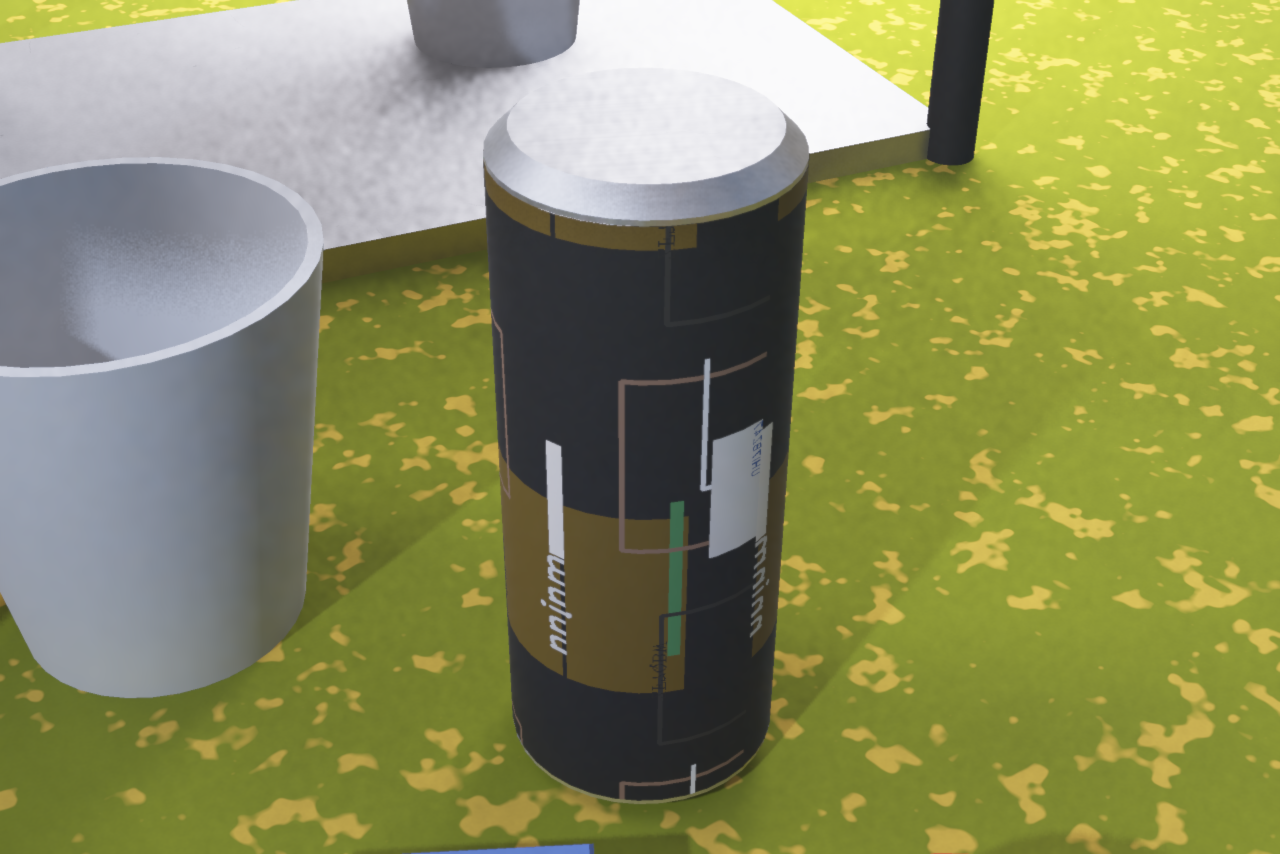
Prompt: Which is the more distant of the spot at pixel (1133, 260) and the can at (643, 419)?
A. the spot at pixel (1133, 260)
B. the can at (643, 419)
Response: A

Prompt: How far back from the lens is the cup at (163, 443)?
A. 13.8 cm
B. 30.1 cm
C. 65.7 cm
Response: B

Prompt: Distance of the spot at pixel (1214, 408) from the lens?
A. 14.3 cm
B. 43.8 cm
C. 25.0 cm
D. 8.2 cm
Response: B

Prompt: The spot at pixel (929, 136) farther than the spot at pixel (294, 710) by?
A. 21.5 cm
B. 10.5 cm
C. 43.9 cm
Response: A

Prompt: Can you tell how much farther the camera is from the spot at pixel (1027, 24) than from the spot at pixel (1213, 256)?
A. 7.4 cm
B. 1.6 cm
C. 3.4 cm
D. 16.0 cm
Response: D

